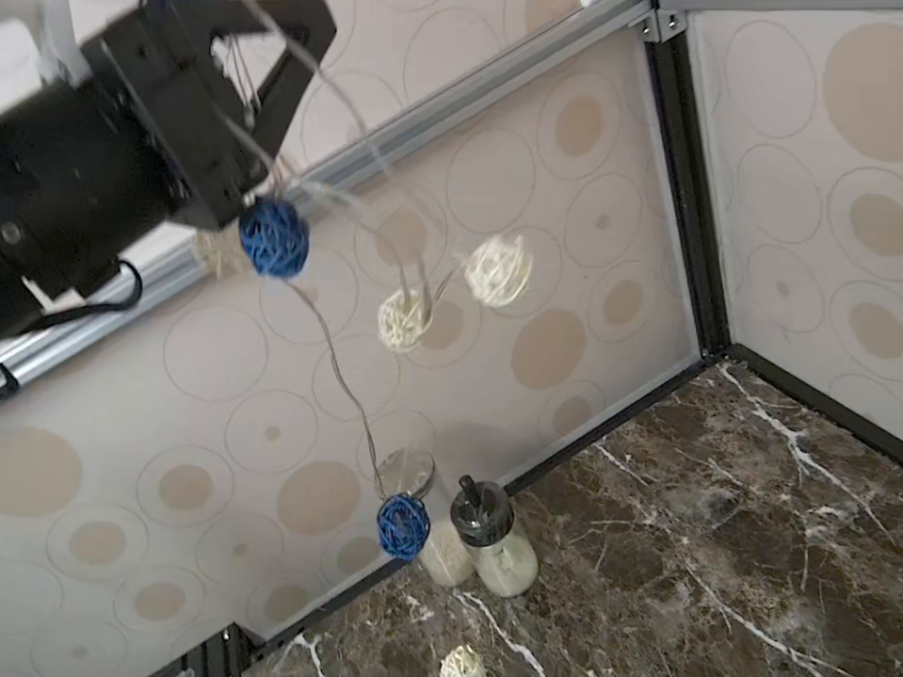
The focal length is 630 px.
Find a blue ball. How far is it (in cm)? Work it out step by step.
Pixel: (271, 230)
Edge pixels: (240, 237), (309, 237)
Size in the image = 309 − 240 = 69 px
Real size ≈ 2.4 cm
Depth = focal length × real size ÷ size in the image = 630 × 2.4 ÷ 69 = 21.9 cm
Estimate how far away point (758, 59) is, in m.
0.581
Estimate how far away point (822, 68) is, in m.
0.527
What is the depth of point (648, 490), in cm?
70.6
